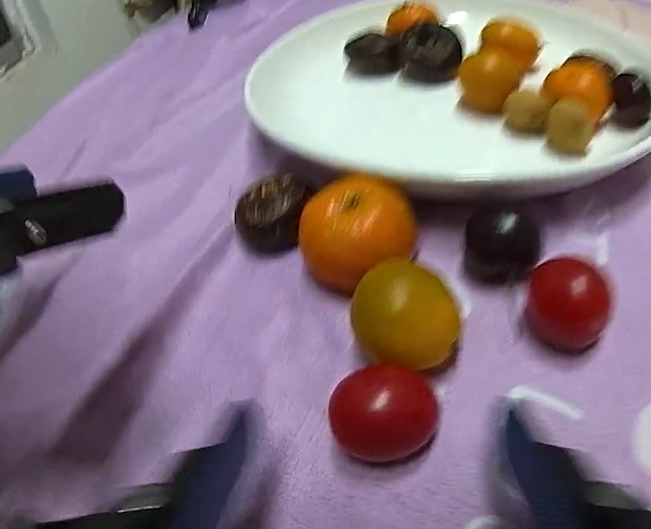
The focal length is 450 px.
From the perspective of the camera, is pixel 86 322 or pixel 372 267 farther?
pixel 86 322

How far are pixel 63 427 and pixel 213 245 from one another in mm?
110

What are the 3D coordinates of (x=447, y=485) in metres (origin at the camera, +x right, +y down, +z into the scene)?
(0.036, 0.067, 0.122)

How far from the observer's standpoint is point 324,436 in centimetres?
14.2

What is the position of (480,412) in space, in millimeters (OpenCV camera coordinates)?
(50, 48, 136)

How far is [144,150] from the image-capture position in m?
0.30

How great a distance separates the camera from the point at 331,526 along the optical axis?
0.397ft

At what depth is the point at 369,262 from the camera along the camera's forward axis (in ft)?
0.52

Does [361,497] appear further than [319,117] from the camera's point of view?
No

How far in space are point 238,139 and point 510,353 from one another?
0.21 meters

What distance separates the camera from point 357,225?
0.528 feet

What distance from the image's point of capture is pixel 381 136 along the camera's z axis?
0.24 metres

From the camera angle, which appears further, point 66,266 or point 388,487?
point 66,266

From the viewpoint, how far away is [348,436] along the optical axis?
0.12 m

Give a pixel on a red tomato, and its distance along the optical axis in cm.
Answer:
[383, 414], 11.9 cm

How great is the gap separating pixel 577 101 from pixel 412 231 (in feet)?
0.40

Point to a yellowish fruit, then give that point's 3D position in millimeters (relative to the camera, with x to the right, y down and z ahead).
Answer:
(405,315), at (24, 15, 134)

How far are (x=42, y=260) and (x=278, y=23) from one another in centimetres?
34.7

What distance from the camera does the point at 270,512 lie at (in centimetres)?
12.7
